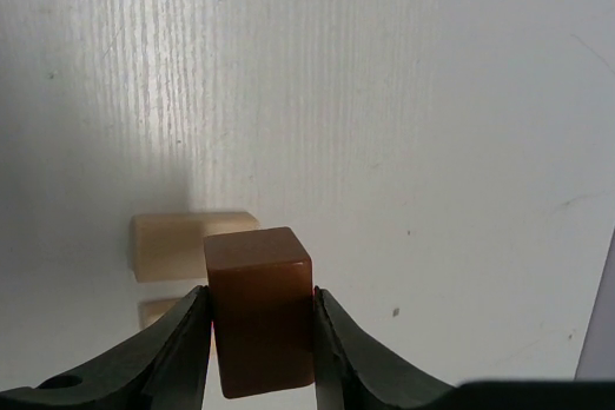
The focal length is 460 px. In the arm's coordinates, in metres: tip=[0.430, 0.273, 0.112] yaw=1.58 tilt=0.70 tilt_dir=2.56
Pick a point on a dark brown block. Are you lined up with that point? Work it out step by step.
Dark brown block: at (259, 268)
Spot straight below the gripper: (262, 296)
Error right in the picture ≈ -0.006 m
Error up in the picture ≈ 0.015 m
Picture right, in the arm's axes = (cos(yaw), sin(yaw)) = (cos(1.58), sin(1.58)) = (-0.009, 1.000)
Picture up, in the arm's axes = (-sin(yaw), cos(yaw)) = (-1.000, -0.009)
Move = error right × picture right + error up × picture up = -0.006 × (-0.009, 1.000) + 0.015 × (-1.000, -0.009) = (-0.015, -0.006) m
New position = tip + move = (0.430, 0.273) + (-0.015, -0.006) = (0.415, 0.267) m
Length of the move = √((-0.015)² + (-0.006)²) = 0.016 m
Lined up (within 0.02 m)? 0.016 < 0.02, so yes
